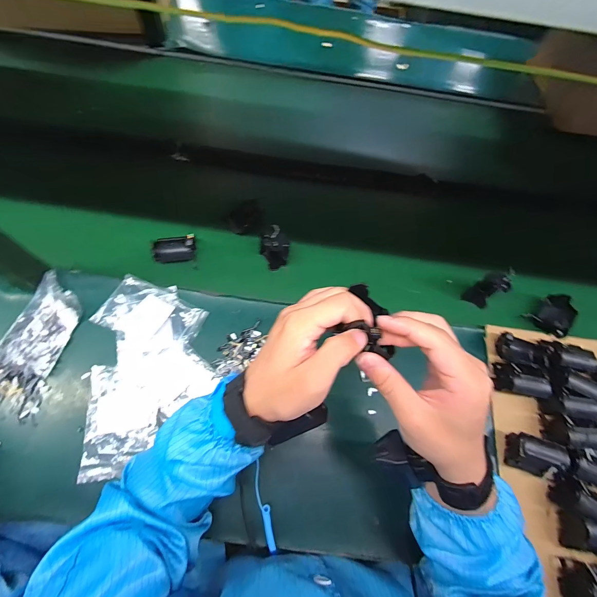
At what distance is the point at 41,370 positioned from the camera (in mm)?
449

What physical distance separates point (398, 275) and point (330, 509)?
38.8 cm

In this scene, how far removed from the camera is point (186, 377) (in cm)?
47.0

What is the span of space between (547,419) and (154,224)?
0.819 m

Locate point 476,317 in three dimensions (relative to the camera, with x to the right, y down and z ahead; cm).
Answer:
(32.1, 3.5, 55.1)

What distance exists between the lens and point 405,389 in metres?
0.242

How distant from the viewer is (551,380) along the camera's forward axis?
46.6 centimetres

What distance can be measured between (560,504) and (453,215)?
682 millimetres

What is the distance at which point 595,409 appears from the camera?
44.6 cm

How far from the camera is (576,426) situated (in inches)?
17.28

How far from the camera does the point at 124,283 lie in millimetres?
497

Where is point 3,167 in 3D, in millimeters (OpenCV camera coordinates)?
(-464, -207, 481)

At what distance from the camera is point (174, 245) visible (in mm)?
531

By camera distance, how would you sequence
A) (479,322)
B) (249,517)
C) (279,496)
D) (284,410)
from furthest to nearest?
1. (479,322)
2. (279,496)
3. (249,517)
4. (284,410)

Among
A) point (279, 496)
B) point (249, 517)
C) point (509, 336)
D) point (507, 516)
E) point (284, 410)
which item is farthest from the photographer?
point (509, 336)

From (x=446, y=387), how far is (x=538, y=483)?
1.232 feet

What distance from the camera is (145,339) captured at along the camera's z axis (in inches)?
18.88

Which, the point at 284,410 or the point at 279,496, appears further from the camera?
the point at 279,496

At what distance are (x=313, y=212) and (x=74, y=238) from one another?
500mm

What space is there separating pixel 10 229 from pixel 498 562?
749 millimetres

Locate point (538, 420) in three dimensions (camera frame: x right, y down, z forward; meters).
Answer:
(0.373, 0.189, 0.475)

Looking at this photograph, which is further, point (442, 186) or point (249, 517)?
point (442, 186)
